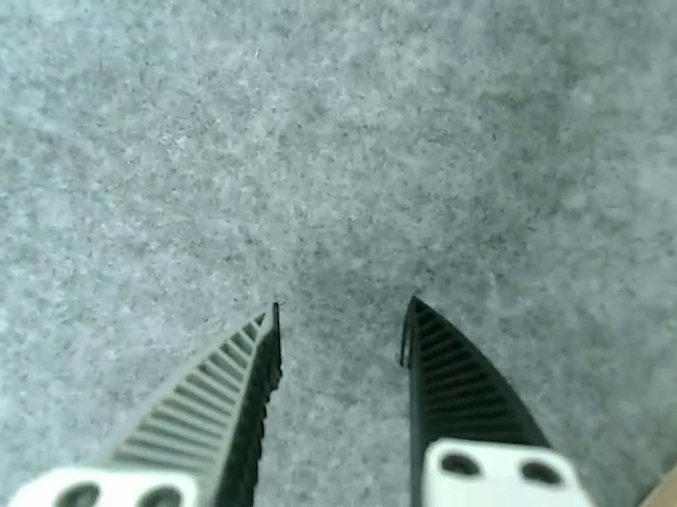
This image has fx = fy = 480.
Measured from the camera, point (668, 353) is 14.1cm away.
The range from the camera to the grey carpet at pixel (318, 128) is 13.1cm.
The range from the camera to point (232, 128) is 13.0cm.
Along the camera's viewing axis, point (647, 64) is 13.2cm out.
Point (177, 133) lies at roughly 13.0cm from the camera.
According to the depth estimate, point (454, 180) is 13.3cm from the camera.
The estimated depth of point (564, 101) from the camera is 13.2cm.
